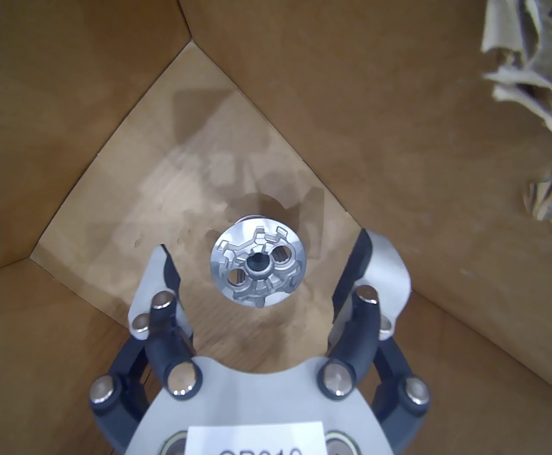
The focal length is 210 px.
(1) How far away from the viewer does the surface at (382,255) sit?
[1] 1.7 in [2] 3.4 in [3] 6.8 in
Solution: 2
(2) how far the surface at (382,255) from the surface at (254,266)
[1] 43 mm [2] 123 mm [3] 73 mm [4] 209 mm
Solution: 3
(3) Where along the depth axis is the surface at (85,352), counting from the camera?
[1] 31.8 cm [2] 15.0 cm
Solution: 2
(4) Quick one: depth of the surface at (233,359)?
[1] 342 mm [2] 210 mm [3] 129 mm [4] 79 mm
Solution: 2
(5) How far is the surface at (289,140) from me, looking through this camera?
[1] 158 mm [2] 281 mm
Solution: 1
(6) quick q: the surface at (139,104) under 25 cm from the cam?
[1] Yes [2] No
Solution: 1
